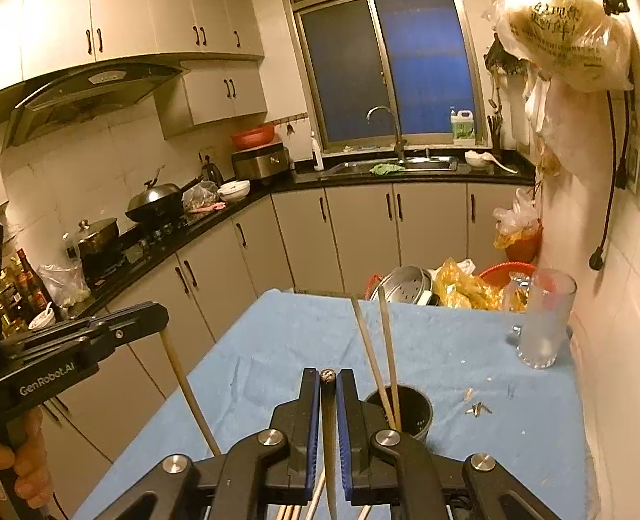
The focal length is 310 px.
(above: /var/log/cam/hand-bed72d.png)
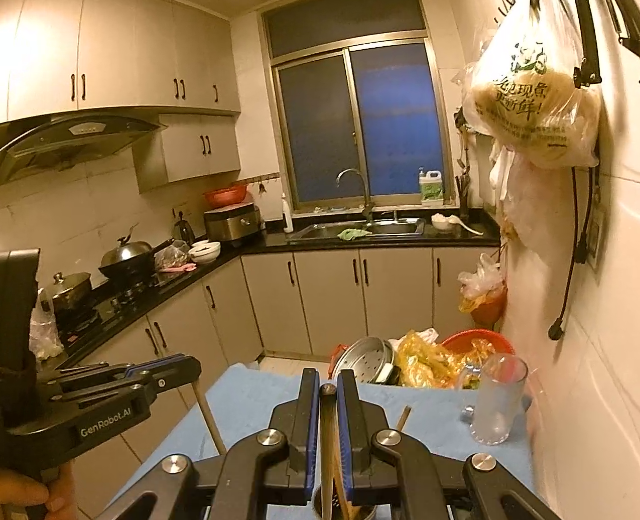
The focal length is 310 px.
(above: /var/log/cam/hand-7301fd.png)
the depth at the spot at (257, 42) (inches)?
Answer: 72.0
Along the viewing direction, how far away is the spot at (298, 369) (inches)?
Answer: 71.6
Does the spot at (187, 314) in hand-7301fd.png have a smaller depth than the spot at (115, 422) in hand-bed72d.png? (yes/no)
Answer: no
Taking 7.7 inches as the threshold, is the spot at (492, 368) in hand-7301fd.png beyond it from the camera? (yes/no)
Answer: yes
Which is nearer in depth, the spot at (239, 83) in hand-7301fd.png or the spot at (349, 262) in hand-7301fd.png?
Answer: spot at (349, 262) in hand-7301fd.png
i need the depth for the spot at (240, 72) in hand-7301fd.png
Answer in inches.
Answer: 76.4
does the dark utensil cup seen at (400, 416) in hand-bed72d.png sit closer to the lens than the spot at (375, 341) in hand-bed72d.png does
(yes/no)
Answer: yes
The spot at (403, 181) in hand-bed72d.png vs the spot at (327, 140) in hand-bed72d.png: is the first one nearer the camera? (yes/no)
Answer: yes
